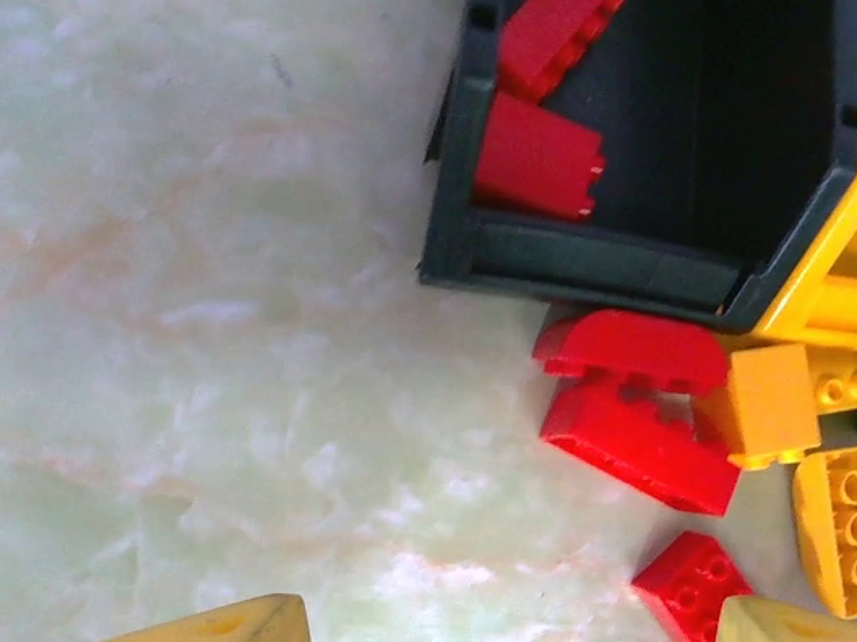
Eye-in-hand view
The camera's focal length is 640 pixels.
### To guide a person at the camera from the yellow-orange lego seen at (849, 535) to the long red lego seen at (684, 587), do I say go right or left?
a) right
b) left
b

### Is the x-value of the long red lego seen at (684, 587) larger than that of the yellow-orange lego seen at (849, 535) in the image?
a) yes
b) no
b

